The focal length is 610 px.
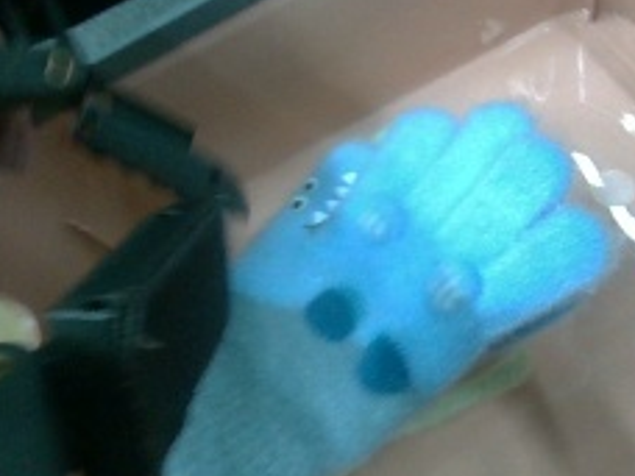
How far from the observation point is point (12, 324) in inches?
8.38

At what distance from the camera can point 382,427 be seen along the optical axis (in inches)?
5.85

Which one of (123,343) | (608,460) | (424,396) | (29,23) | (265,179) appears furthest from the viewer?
(265,179)

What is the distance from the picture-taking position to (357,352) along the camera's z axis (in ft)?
0.50

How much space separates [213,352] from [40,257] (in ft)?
0.53

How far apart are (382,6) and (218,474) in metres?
0.17

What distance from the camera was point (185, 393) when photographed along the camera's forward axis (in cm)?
8.6

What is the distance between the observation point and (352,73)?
0.24m

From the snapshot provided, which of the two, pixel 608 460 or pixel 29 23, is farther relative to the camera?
pixel 608 460

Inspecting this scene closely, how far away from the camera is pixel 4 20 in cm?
12.9

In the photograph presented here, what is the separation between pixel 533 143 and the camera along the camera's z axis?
14.7 cm

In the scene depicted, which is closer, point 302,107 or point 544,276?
point 544,276

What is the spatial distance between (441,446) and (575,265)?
93 millimetres

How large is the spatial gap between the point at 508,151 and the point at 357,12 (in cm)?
10.1

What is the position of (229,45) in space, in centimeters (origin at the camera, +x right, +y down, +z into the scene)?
(-3.1, -6.9, 21.8)

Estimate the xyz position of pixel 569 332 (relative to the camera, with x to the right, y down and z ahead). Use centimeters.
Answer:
(8.6, 3.2, 19.9)

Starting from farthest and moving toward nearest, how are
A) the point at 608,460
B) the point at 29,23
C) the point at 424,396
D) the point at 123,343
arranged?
1. the point at 608,460
2. the point at 424,396
3. the point at 29,23
4. the point at 123,343

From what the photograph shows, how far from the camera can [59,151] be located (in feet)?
0.75

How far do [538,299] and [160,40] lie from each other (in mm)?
152

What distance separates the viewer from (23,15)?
0.410ft

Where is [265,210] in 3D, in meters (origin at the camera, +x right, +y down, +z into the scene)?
(-0.021, -0.012, 0.265)

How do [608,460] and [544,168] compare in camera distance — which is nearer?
[544,168]

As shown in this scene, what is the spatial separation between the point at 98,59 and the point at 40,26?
90mm
